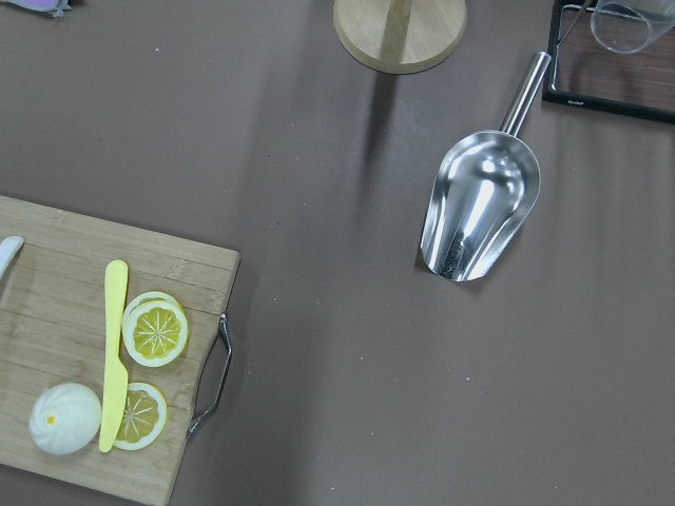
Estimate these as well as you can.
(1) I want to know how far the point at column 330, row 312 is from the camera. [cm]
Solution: 47.8
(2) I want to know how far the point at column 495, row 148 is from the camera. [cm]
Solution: 47.3
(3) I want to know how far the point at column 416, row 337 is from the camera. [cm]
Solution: 47.2
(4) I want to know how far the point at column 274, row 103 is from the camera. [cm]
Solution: 53.2
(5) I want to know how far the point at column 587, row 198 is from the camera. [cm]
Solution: 50.2
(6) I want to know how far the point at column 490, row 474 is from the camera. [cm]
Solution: 44.3
